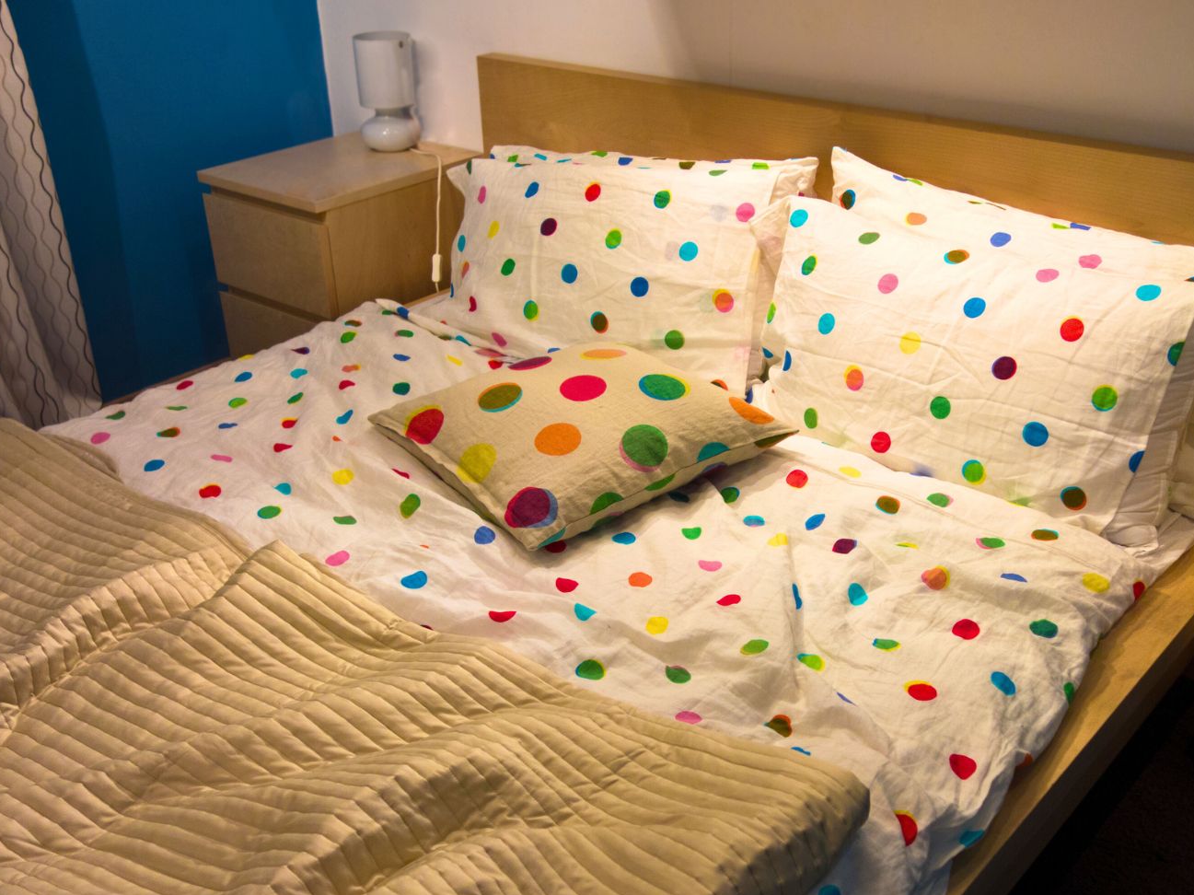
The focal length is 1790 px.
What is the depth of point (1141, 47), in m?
3.042
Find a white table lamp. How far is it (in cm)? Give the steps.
Pixel: (388, 89)
Endpoints: (379, 31), (395, 151)
Size in pixels = sqrt((395 - 379)^2 + (151 - 31)^2) = 121 px
Physical size ≈ 26.1 cm
Distance from the camera = focal length * physical size / size in pixels = 1790 * 26.1 / 121 = 386.1 cm
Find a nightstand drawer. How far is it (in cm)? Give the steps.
Pixel: (272, 254)
Endpoints: (204, 209), (334, 301)
Size in pixels = sqrt((334 - 204)^2 + (301 - 209)^2) = 159 px
Physical size ≈ 33.6 cm
Distance from the camera = focal length * physical size / size in pixels = 1790 * 33.6 / 159 = 378.3 cm
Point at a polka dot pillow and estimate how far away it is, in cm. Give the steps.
Pixel: (984, 364)
Endpoints: (777, 298), (1176, 420)
Size in pixels = sqrt((1176 - 777)^2 + (420 - 298)^2) = 417 px
Physical size ≈ 67.8 cm
Distance from the camera = focal length * physical size / size in pixels = 1790 * 67.8 / 417 = 291.0 cm
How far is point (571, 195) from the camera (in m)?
3.376
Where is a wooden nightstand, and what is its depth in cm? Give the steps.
Pixel: (322, 234)
Endpoints: (215, 274), (475, 152)
Size in pixels = sqrt((475 - 215)^2 + (274 - 152)^2) = 287 px
Physical size ≈ 60.8 cm
Distance from the camera = focal length * physical size / size in pixels = 1790 * 60.8 / 287 = 379.2 cm
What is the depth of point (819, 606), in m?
2.689
